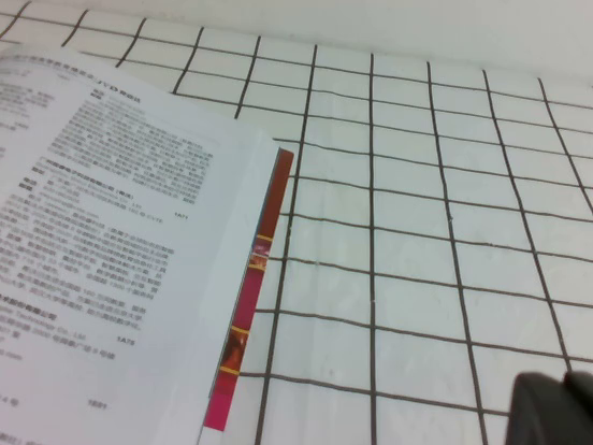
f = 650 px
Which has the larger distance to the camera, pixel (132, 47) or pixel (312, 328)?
pixel (132, 47)

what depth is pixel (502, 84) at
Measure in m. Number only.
0.548

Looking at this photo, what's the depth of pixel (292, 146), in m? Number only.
0.436

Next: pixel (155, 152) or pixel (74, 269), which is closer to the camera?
pixel (74, 269)

